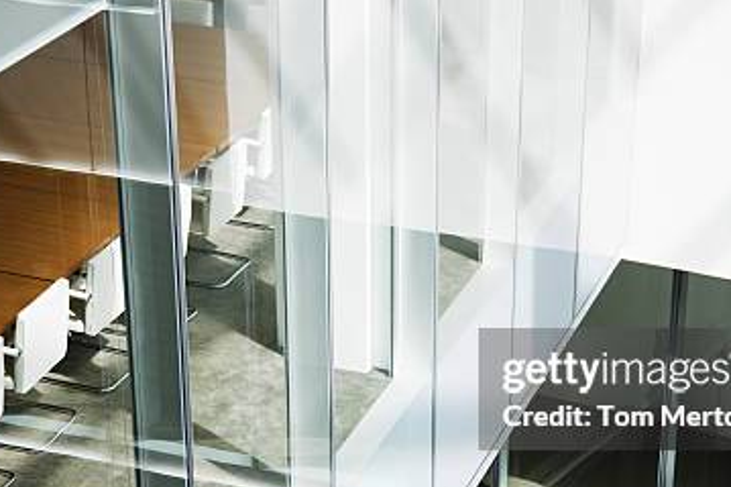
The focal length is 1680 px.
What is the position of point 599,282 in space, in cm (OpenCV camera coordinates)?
(135, 22, 963)

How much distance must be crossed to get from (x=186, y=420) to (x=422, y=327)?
6.91ft

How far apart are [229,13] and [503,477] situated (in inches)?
304

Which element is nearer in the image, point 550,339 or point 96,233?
point 96,233

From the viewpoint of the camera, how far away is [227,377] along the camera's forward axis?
5.31 metres

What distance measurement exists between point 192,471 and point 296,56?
4.49 feet

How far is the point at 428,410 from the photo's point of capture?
6.98 metres

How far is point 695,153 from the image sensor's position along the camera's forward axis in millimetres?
9532

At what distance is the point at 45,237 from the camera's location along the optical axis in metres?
4.26

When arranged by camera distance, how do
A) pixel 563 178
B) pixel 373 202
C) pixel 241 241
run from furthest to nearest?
pixel 563 178 → pixel 373 202 → pixel 241 241

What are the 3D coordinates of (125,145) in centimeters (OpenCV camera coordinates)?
(-64, -26, 450)

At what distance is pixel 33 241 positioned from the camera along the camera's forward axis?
4176mm

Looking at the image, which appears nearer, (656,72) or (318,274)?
(318,274)

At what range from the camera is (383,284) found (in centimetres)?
661

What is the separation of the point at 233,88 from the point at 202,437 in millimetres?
1081

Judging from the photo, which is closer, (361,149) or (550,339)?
(361,149)

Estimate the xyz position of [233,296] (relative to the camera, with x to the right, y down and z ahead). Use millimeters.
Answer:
(-417, 167, 5277)

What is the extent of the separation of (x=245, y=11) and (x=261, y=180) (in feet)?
1.91

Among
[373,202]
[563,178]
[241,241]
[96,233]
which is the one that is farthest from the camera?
[563,178]

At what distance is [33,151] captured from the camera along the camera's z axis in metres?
4.10

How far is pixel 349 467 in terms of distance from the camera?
20.8 ft

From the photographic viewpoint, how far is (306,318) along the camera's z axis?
576 cm
